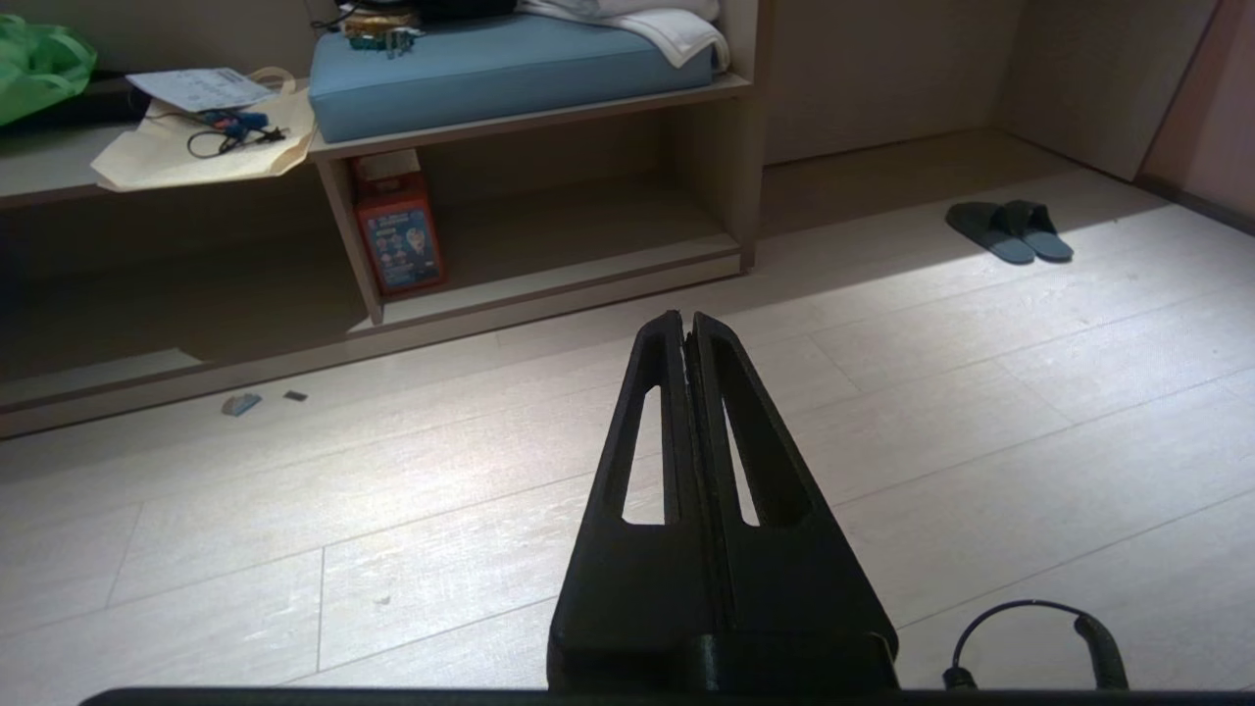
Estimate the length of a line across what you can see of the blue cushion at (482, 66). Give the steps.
Real span ≈ 58.0 cm
Opposite edges: (310, 91), (650, 42)
Apparent span = √((650 − 310)² + (91 − 42)²) = 344 px
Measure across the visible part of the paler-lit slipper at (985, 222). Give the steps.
Real span ≈ 22.7 cm
Opposite edges: (956, 204), (1034, 253)
Apparent span = √((1034 − 956)² + (253 − 204)²) = 92 px
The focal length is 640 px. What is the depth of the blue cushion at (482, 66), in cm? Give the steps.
Distance from the camera = focal length × real span / apparent span = 640 × 58.0 / 344 = 107.9 cm
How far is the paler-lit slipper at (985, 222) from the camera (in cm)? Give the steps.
Distance from the camera = focal length × real span / apparent span = 640 × 22.7 / 92 = 157.9 cm
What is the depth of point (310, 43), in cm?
135.4
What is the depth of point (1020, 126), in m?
2.016
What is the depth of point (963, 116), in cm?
205.7
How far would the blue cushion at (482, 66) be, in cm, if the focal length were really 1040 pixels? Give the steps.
Distance from the camera = focal length × real span / apparent span = 1040 × 58.0 / 344 = 175.3 cm
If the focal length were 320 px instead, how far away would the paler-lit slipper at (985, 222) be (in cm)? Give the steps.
Distance from the camera = focal length × real span / apparent span = 320 × 22.7 / 92 = 79.0 cm
